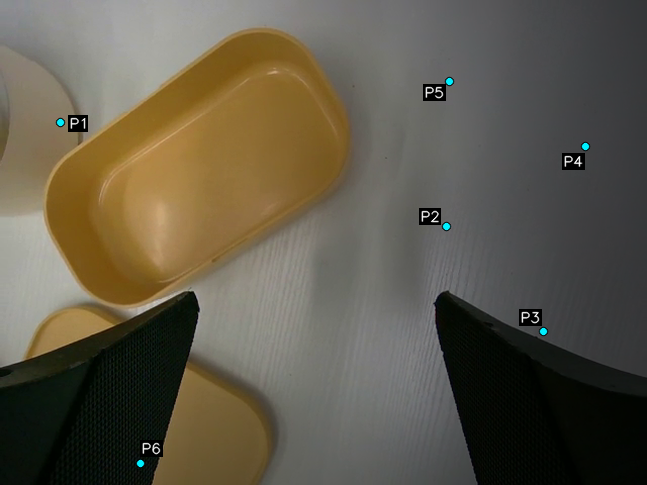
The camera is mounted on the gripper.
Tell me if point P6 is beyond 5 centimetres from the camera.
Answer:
yes
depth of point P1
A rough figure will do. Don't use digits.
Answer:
twenty-five centimetres
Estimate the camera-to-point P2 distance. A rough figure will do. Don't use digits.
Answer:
twenty-five centimetres
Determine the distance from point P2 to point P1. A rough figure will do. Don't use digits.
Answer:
twenty-six centimetres
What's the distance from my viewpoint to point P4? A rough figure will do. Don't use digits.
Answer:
twenty-three centimetres
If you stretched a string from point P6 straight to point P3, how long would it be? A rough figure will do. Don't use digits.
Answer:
twenty-three centimetres
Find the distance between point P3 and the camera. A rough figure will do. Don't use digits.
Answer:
twenty-four centimetres
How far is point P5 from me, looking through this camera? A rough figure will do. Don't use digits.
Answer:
twenty-four centimetres
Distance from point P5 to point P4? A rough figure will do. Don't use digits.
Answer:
nine centimetres
